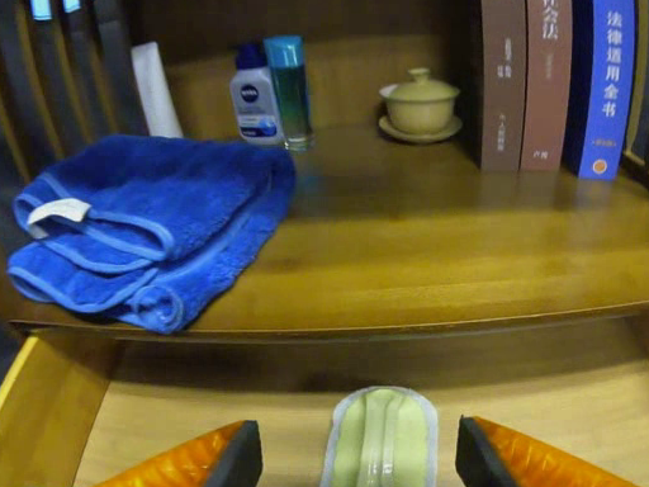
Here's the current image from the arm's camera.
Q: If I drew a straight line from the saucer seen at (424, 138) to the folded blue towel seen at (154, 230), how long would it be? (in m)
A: 0.283
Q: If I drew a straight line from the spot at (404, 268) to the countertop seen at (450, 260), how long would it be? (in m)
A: 0.029
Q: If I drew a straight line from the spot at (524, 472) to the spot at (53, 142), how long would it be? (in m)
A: 0.405
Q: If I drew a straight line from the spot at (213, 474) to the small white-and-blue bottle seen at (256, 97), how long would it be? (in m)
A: 0.411
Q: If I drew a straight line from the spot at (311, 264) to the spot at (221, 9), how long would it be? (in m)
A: 0.375
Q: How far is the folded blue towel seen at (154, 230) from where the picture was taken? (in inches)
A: 8.6
